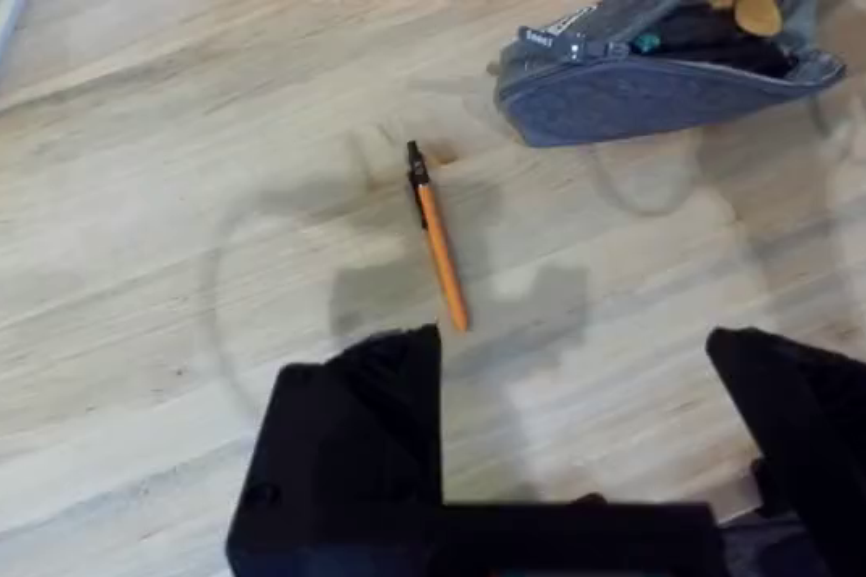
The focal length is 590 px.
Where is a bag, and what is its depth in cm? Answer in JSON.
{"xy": [666, 80], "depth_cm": 36.8}
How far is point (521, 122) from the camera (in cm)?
42.1
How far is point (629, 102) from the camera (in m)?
0.39
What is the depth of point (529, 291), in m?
0.46
